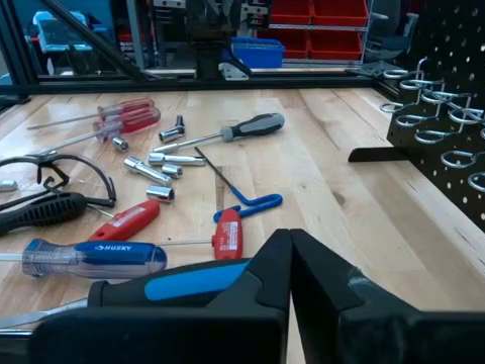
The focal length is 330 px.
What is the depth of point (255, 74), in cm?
74.1
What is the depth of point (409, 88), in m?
0.34
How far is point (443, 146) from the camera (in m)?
0.33
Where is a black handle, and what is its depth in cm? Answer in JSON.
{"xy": [57, 208], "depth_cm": 30.8}
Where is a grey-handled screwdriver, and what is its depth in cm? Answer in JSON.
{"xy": [265, 122], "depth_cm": 49.1}
